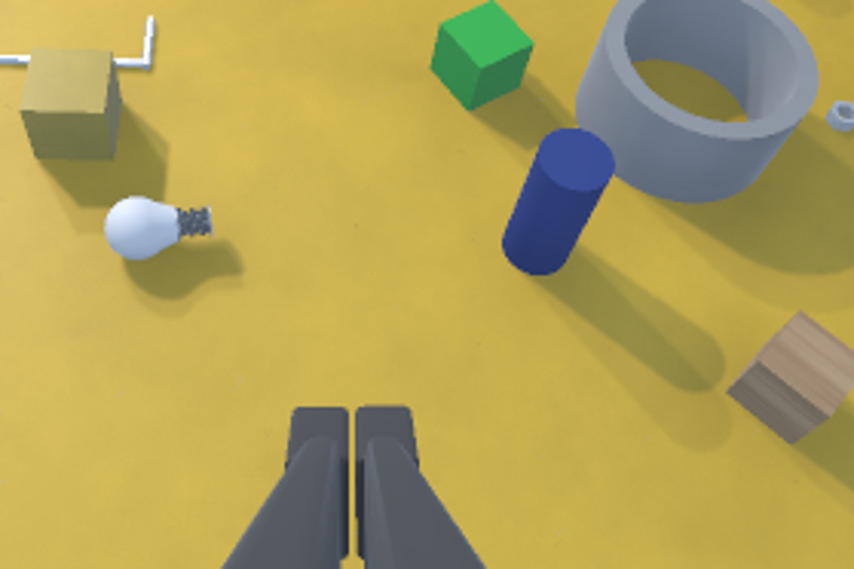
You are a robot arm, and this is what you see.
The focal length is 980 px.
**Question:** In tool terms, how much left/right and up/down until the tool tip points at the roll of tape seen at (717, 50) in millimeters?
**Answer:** right by 176 millimetres, up by 44 millimetres

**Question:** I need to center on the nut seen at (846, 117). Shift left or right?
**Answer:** right

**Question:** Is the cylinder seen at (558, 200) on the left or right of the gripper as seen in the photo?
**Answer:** right

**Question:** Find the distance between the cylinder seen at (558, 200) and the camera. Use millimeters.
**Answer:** ~364 millimetres

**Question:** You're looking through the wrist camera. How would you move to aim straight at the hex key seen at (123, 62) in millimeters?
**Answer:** left by 104 millimetres, up by 39 millimetres

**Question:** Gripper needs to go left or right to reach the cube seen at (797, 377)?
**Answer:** right

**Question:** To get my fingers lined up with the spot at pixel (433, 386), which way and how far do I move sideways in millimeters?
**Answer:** right by 33 millimetres

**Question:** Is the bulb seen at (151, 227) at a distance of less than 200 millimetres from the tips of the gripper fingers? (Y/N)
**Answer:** N

